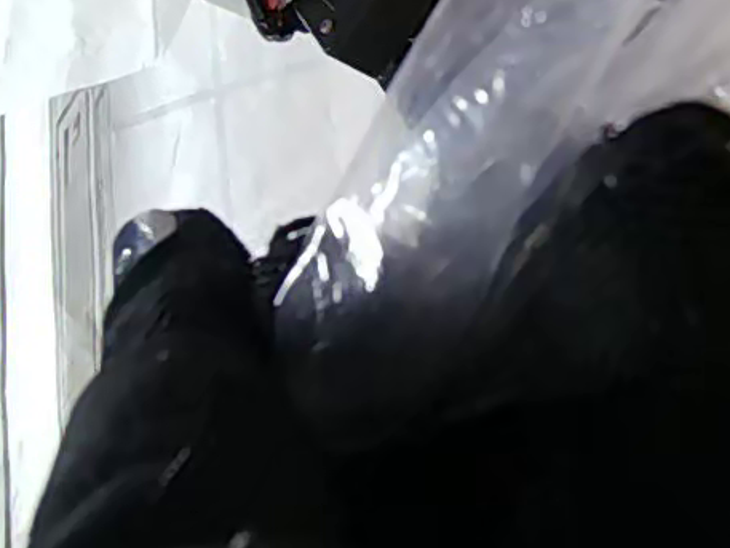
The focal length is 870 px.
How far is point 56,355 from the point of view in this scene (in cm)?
63.9

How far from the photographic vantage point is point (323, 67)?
58.2cm

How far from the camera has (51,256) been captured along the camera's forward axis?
651 mm

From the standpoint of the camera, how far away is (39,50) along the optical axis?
2.230 ft

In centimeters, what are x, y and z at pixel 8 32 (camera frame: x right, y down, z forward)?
(-28.1, -19.2, 69.3)

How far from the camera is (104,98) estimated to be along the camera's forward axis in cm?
65.5

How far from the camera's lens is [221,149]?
1.998ft

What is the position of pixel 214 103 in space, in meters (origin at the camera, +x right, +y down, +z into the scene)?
(-0.105, -0.122, 0.615)

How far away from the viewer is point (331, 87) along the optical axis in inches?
22.74

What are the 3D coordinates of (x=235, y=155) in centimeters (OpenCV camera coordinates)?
(-8.8, -8.3, 60.4)

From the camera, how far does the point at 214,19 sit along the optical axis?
24.46 inches

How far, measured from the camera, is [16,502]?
636 millimetres
